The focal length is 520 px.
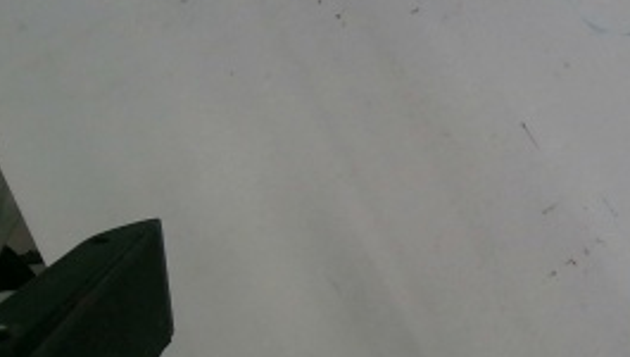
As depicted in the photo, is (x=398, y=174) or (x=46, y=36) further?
(x=46, y=36)

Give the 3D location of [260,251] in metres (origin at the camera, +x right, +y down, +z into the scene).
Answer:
(-0.025, 0.035, 0.250)

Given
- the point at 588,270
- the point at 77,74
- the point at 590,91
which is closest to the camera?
the point at 588,270

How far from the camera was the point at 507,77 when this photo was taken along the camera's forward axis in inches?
10.45

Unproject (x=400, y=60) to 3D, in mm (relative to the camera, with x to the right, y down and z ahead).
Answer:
(46, -61, 272)

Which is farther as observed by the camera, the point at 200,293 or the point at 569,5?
the point at 569,5

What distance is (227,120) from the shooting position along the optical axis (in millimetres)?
270

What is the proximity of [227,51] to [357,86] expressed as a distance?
7.1 centimetres

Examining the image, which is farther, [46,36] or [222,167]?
[46,36]

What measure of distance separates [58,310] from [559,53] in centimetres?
27.1

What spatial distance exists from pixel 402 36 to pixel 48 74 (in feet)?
0.609

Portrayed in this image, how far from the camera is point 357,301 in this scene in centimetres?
24.0

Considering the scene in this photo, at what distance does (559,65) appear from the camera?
26.5cm

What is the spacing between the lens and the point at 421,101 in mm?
265

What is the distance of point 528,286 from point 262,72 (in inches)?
6.74

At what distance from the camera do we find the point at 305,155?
0.858 ft

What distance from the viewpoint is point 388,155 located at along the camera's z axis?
0.847 feet

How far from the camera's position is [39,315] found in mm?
66

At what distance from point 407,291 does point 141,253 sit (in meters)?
0.175

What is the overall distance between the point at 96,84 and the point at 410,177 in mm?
168

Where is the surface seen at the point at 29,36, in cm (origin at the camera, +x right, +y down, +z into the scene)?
(-14.9, -7.4, 29.0)

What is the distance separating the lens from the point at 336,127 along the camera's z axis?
0.867ft

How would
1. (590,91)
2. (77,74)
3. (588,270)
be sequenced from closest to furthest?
(588,270) → (590,91) → (77,74)
